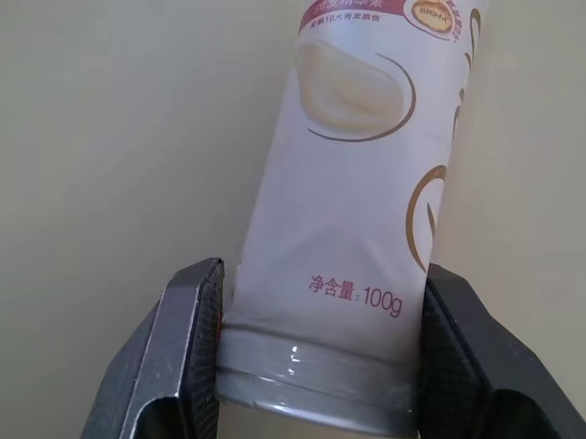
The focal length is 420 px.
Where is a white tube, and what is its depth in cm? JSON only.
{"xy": [320, 343], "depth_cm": 7.1}
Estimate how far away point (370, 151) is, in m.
0.082
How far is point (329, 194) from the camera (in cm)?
8.0
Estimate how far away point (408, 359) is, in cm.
7.3
